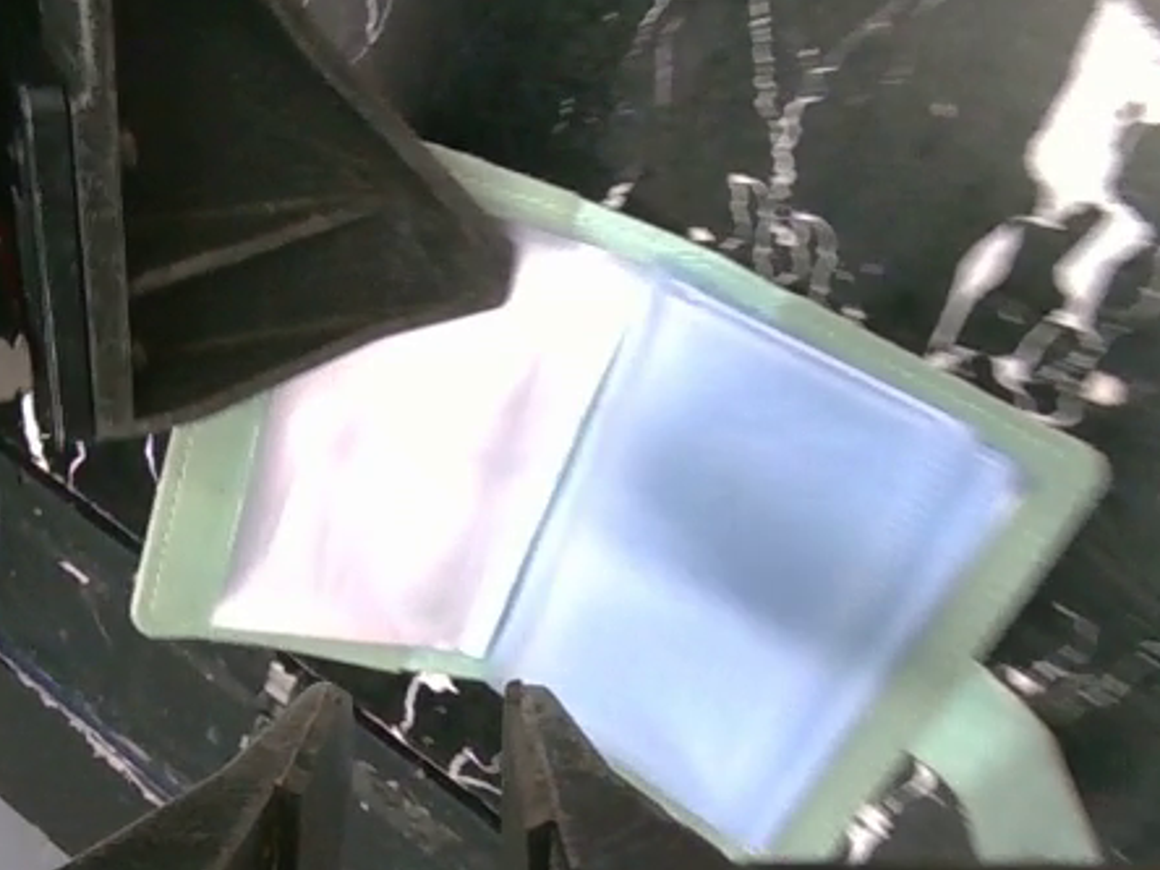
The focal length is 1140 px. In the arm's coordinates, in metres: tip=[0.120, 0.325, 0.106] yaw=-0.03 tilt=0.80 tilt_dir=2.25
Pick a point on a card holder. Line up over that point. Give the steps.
Card holder: at (735, 542)
Spot straight below the gripper: (676, 557)
Error right in the image ≈ 0.011 m
Error up in the image ≈ 0.004 m
Image right, in the arm's axes = (cos(yaw), sin(yaw)) = (cos(-0.03), sin(-0.03)) = (1.000, -0.030)
Image up, in the arm's axes = (-sin(yaw), cos(yaw)) = (0.030, 1.000)
Move = error right × image right + error up × image up = 0.011 × (1.000, -0.030) + 0.004 × (0.030, 1.000) = (0.011, 0.004) m
Target = tip + move = (0.120, 0.325) + (0.011, 0.004) = (0.131, 0.329) m
Distance to move = √(0.011² + 0.004²) = 0.012 m
Lined up to begin with (within 0.02 m)? 0.012 < 0.02, so yes
